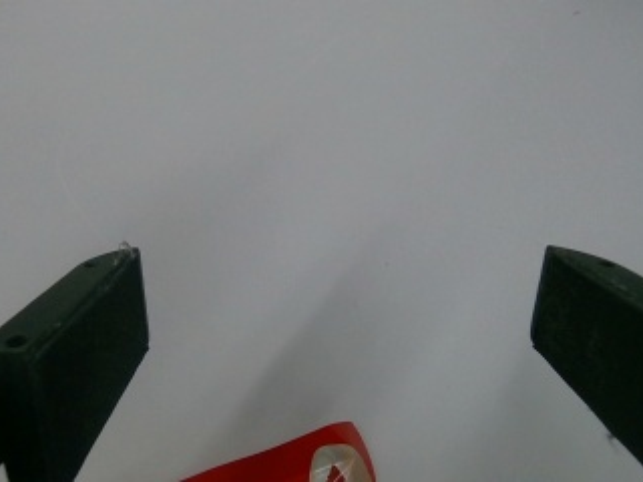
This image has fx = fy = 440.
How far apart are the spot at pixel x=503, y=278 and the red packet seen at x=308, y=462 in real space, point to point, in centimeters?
about 10.3 cm
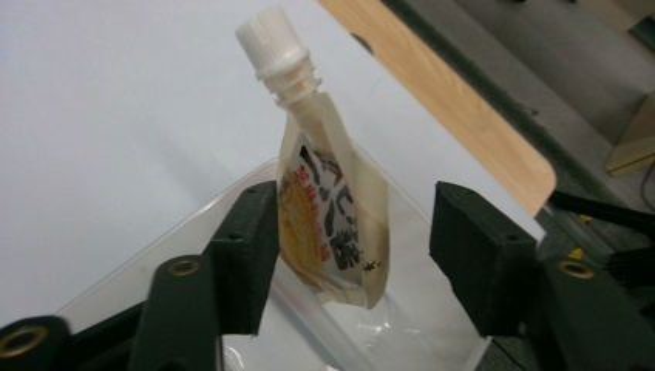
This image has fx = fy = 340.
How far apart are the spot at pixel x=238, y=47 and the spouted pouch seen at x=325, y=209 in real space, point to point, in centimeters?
about 21.2 cm
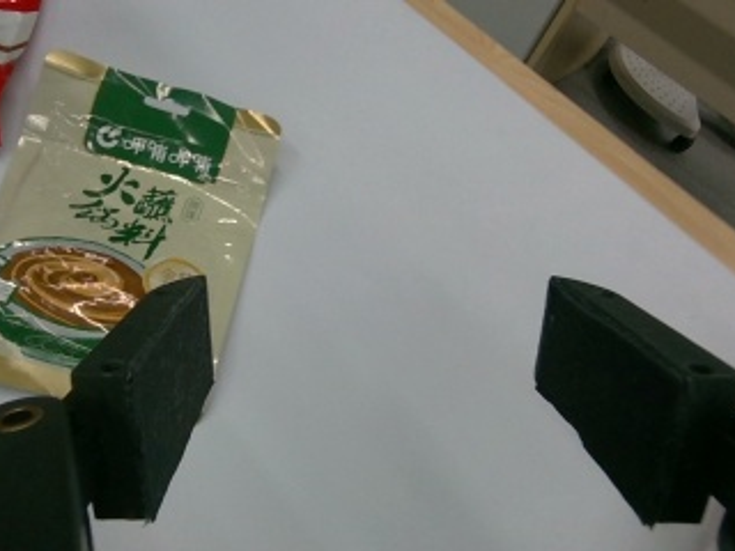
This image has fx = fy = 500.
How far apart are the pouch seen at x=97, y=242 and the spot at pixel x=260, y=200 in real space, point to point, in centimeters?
about 8.8 cm
